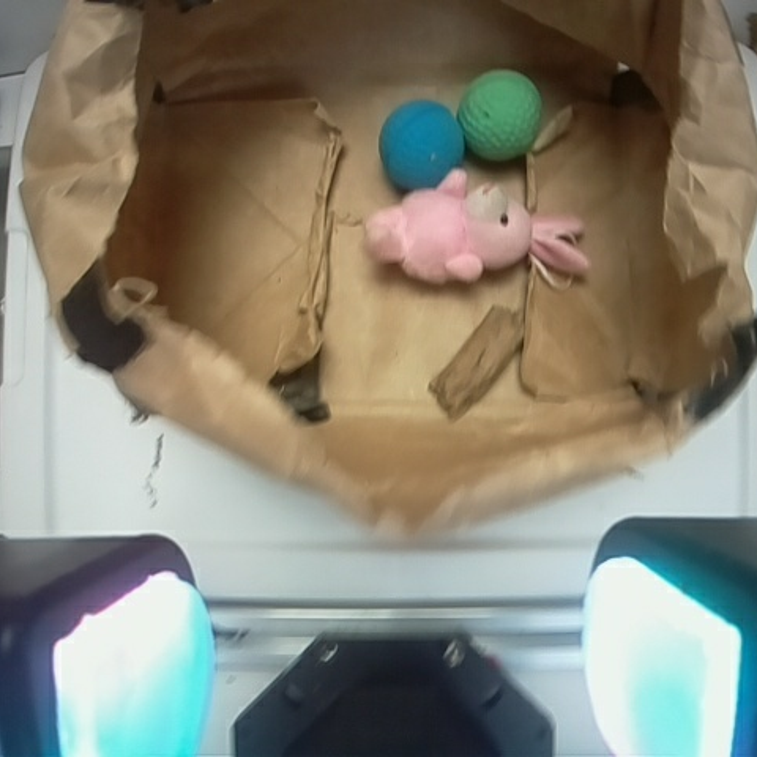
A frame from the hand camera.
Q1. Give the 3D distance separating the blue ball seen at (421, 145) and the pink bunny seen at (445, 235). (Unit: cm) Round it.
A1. 4 centimetres

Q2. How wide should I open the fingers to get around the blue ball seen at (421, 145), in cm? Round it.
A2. 4 centimetres

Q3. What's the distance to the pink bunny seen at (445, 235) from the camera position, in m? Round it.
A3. 0.23 metres

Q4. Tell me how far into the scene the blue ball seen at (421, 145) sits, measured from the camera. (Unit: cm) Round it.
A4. 23 centimetres

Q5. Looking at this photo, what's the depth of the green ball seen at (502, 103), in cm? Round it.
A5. 23 centimetres

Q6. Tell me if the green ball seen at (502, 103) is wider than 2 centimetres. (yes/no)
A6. yes

